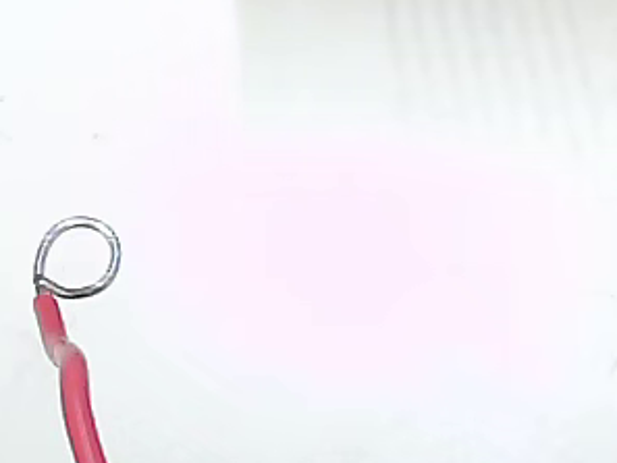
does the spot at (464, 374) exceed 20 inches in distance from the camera No.
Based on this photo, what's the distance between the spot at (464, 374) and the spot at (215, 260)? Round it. The distance from the spot at (464, 374) to the spot at (215, 260) is 2 inches.
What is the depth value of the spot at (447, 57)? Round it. The spot at (447, 57) appears at a camera distance of 11 inches.
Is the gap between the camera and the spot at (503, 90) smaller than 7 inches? No.
